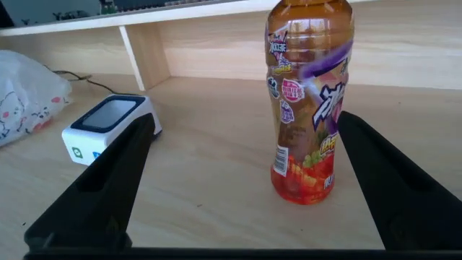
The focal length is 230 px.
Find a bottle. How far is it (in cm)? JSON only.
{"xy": [310, 108], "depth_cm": 18.2}
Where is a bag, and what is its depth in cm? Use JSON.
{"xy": [29, 94], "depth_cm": 47.0}
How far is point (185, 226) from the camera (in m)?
0.263
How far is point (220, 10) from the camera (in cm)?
40.7
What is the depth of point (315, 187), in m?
0.226
